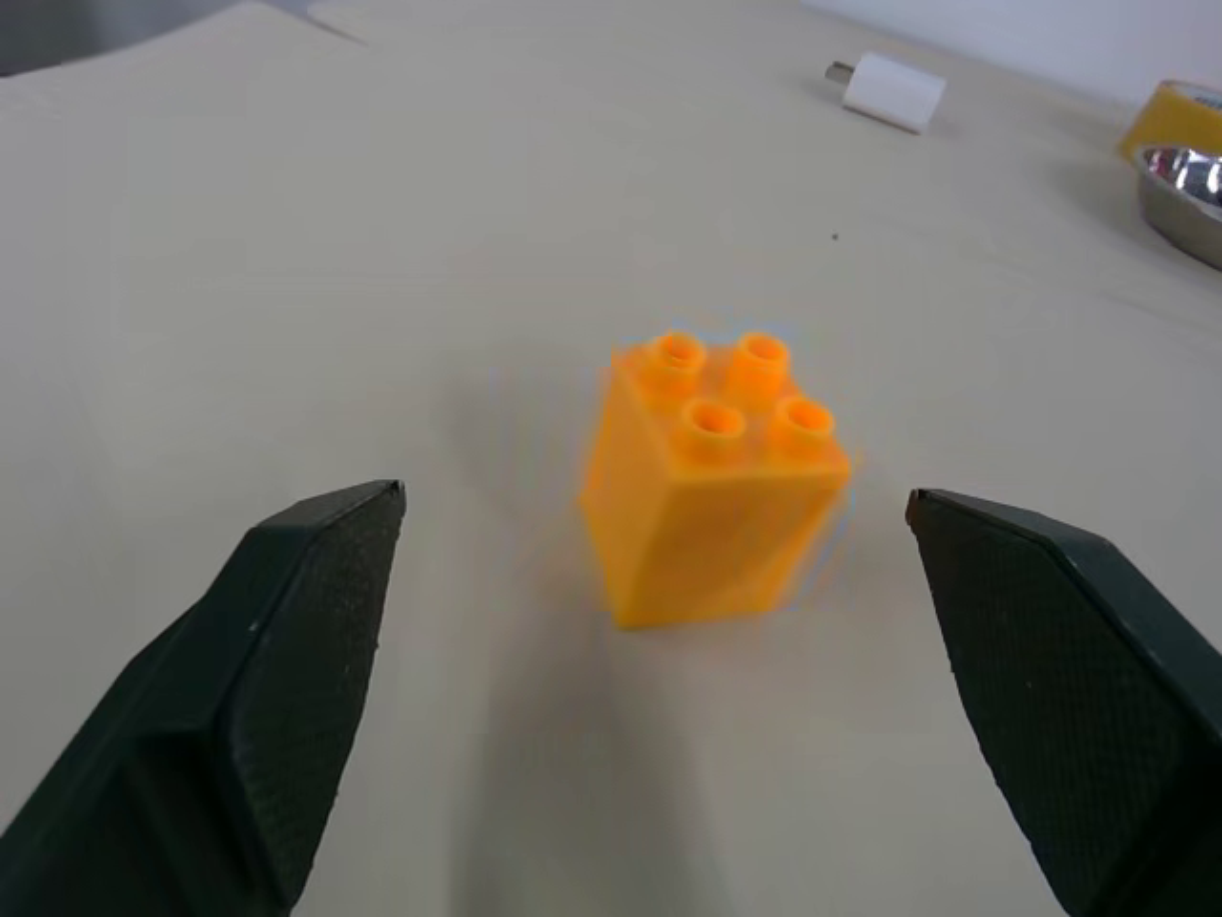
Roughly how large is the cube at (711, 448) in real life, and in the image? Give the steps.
Actual size ~ 4.8 cm
Endpoints: (700, 341), (729, 617)
Apparent size = sqrt((729 - 700)**2 + (617 - 341)**2) = 278 px
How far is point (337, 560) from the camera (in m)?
0.077
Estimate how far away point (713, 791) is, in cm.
10.8
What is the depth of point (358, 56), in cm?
29.3
